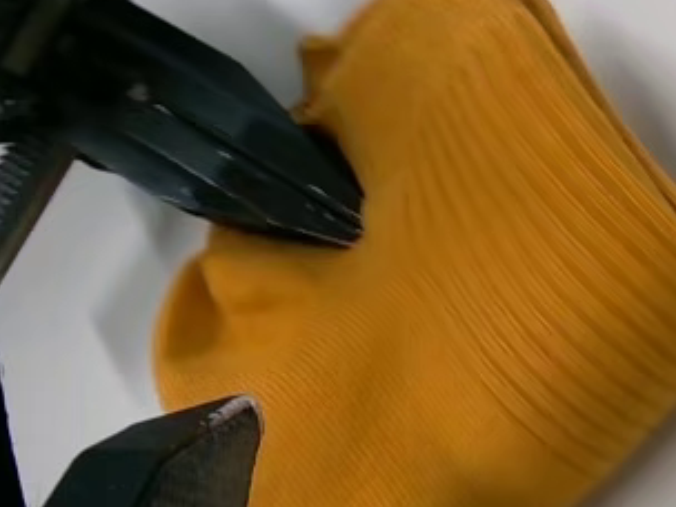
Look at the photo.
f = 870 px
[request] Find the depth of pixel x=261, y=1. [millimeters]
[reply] 267
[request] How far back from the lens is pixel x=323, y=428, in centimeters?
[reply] 15.4
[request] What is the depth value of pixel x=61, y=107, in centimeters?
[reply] 19.0
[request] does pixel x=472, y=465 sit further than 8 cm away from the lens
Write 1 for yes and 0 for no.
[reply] 1
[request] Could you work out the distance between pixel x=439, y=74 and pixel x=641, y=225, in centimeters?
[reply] 4.9
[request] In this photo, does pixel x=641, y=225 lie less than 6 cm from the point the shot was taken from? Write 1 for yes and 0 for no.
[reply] 0
